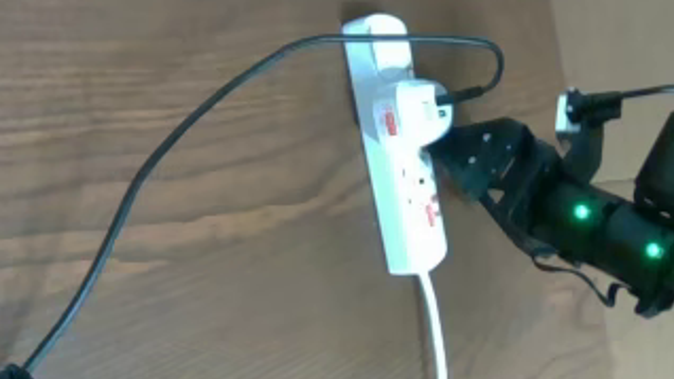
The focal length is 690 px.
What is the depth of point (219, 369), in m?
0.413
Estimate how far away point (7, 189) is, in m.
0.328
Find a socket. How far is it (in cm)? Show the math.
Pixel: (401, 117)
Endpoints: (391, 43), (434, 265)
Size in pixels = sqrt((434 - 391)^2 + (265 - 43)^2) = 226 px
Real size ≈ 18.2 cm
Depth = focal length * real size / size in pixels = 690 * 18.2 / 226 = 55.6 cm
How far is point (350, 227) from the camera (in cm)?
52.3
